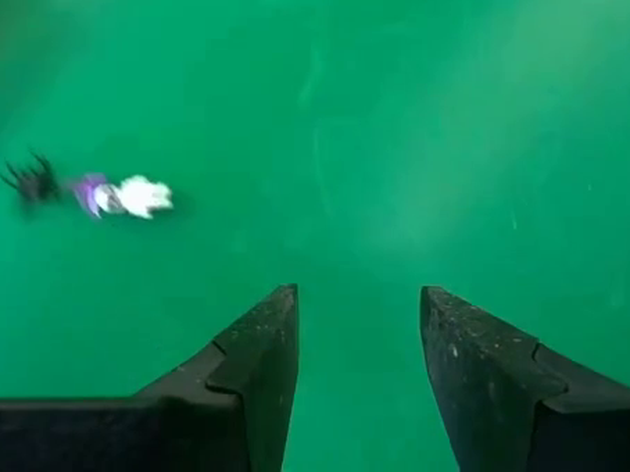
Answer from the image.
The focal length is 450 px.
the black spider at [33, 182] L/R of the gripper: left
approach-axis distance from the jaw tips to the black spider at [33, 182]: 0.131 meters
